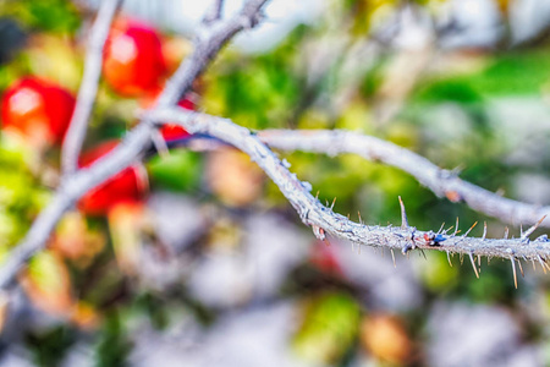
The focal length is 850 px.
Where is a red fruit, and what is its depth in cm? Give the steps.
Pixel: (133, 59)
Opposite edges: (131, 21), (135, 96)
Size in pixels = √((135 − 131)² + (96 − 21)²) = 75 px
Actual size ≈ 2.3 cm
Depth = focal length × actual size / size in pixels = 850 × 2.3 / 75 = 26.1 cm
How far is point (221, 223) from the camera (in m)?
0.342
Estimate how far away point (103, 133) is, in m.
0.282
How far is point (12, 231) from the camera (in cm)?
24.7
